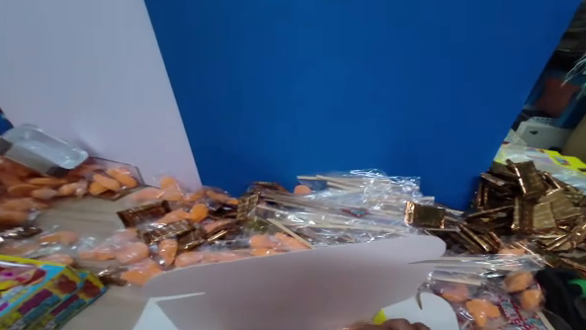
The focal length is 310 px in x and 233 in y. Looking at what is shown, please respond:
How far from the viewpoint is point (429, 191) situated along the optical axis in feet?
2.098

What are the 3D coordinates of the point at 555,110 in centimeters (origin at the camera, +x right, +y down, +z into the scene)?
(138.4, -39.3, 158.4)

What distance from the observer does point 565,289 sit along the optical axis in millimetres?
383

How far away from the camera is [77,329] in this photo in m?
0.427

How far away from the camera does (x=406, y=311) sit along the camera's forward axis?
0.388 metres

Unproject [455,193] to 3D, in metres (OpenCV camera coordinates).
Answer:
(0.351, 0.075, 0.629)

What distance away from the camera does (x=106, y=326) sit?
428mm

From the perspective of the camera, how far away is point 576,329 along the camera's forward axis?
33.9 cm

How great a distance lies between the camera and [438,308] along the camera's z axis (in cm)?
39.1

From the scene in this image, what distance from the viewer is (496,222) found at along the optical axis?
0.537 m

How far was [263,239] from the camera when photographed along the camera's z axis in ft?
1.814

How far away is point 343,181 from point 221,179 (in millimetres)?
257

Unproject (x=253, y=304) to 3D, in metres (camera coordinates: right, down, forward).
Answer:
(-0.043, 0.189, 0.298)

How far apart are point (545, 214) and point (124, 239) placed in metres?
0.794

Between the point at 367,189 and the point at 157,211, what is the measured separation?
443mm
